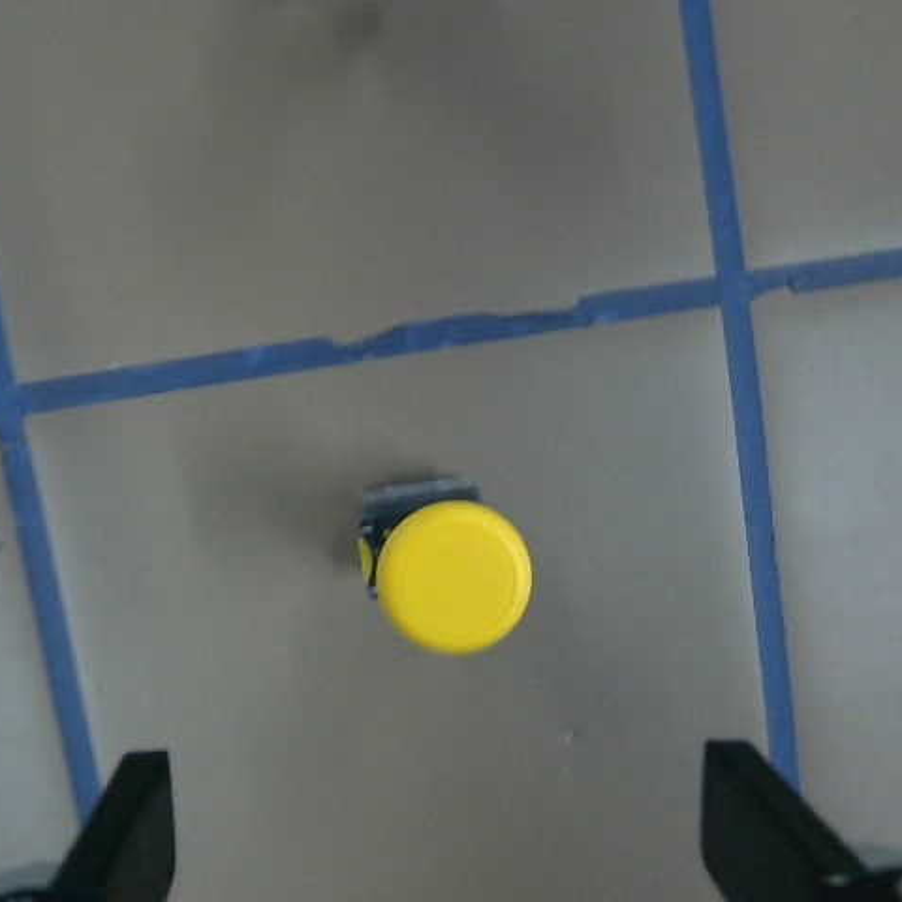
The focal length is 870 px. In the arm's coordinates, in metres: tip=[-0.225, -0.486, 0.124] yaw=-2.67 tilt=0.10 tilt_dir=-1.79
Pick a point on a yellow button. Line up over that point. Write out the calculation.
Yellow button: pixel (451, 581)
Going straight down, the gripper lands at: (379, 612)
Offset right in the picture ~ 0.012 m
Offset up in the picture ~ 0.024 m
Picture right, in the arm's axes = (cos(yaw), sin(yaw)) = (cos(-2.67), sin(-2.67)) = (-0.891, -0.454)
Picture up, in the arm's axes = (-sin(yaw), cos(yaw)) = (0.454, -0.891)
Move = offset right * picture right + offset up * picture up = 0.012 * (-0.891, -0.454) + 0.024 * (0.454, -0.891) = (0.000, -0.027) m
Target = tip + move = (-0.225, -0.486) + (0.000, -0.027) = (-0.225, -0.513) m
Length of the move = sqrt(0.000**2 + (-0.027)**2) = 0.027 m
Already lined up (within 0.02 m)? 0.027 >= 0.02, so no
